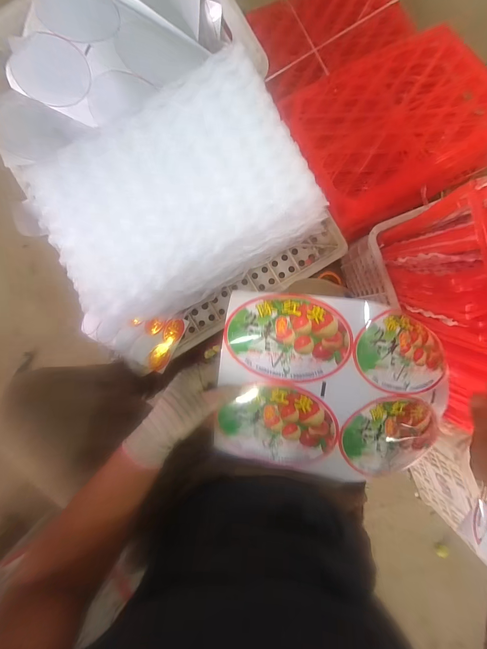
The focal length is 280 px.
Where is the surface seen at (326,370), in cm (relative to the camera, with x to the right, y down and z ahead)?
(10.8, 6.0, 37.0)

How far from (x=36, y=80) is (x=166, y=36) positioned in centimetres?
26.7

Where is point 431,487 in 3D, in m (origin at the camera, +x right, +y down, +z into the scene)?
(0.526, 0.456, 0.796)

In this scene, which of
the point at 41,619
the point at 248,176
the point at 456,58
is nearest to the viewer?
the point at 41,619

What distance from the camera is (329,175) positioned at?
23.50 inches

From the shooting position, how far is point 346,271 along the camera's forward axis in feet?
2.602

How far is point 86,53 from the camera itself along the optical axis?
0.539 meters

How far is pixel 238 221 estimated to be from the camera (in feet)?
1.268

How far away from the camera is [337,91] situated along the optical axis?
2.003 ft

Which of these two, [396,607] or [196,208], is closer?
[196,208]

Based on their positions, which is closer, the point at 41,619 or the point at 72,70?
the point at 41,619

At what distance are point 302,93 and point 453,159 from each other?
343mm

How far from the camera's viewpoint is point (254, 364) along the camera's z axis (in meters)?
0.382

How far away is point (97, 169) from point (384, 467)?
0.580 metres

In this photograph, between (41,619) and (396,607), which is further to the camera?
(396,607)

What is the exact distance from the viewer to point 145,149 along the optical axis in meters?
0.404

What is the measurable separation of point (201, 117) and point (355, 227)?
1.309 feet

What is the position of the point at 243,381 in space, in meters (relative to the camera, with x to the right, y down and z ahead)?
(0.000, 0.077, 0.384)

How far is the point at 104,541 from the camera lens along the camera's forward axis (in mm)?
319

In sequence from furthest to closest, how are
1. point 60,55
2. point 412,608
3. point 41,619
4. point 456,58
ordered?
point 412,608 → point 456,58 → point 60,55 → point 41,619

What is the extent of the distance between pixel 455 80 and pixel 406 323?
2.042ft

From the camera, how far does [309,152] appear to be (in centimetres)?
59.7

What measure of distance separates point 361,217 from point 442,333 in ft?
0.969
